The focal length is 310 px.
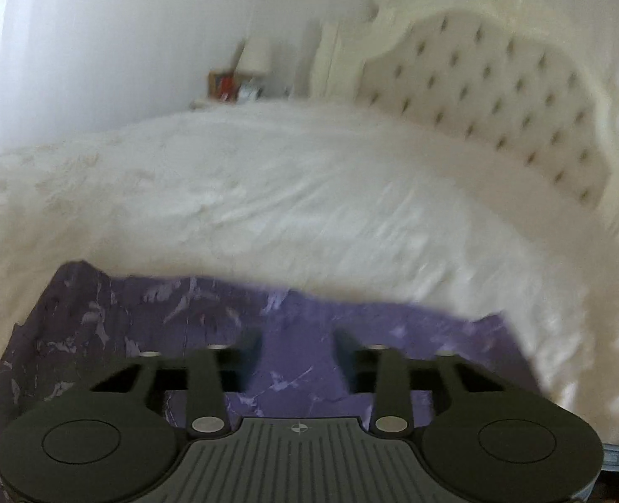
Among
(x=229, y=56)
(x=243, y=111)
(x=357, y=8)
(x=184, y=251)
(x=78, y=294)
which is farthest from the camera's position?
(x=229, y=56)

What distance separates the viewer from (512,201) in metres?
0.772

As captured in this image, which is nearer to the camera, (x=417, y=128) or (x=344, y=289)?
(x=344, y=289)

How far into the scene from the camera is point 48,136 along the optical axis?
884mm

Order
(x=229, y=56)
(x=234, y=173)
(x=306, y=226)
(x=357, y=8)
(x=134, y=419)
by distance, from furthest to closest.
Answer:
(x=229, y=56), (x=357, y=8), (x=234, y=173), (x=306, y=226), (x=134, y=419)

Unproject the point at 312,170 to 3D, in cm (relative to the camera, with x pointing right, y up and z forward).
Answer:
(0.7, 16.8, 63.2)

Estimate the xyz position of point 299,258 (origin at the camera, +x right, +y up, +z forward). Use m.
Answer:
(-0.012, -0.008, 0.378)

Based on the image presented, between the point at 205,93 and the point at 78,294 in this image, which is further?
the point at 205,93

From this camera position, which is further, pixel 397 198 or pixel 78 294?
pixel 397 198

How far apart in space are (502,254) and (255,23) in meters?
1.824

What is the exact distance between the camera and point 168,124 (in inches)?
27.61

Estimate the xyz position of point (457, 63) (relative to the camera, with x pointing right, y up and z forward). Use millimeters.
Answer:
(633, 804, 1039)

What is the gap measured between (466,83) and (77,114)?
5.410 feet

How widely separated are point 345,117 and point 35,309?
112.1 cm

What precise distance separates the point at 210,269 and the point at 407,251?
11.03 inches

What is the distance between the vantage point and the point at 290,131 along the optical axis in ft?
2.741

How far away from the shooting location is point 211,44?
1345 millimetres

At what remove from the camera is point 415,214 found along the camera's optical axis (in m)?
0.568

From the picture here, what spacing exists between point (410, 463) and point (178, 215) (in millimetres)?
421

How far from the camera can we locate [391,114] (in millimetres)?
1253

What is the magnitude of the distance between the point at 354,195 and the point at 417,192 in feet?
0.606

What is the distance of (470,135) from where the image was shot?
114.6cm

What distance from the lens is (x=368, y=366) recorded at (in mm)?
93
